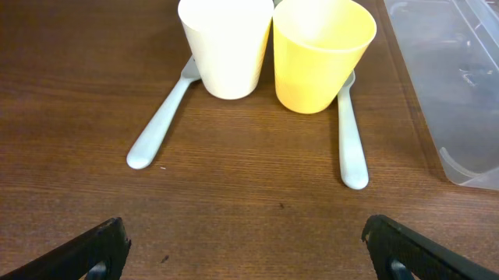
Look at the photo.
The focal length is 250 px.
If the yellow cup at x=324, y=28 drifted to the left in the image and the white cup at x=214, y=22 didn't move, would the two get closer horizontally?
yes
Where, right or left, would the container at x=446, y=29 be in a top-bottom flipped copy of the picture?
right
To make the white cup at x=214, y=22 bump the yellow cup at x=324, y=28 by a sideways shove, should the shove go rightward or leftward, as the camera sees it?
rightward
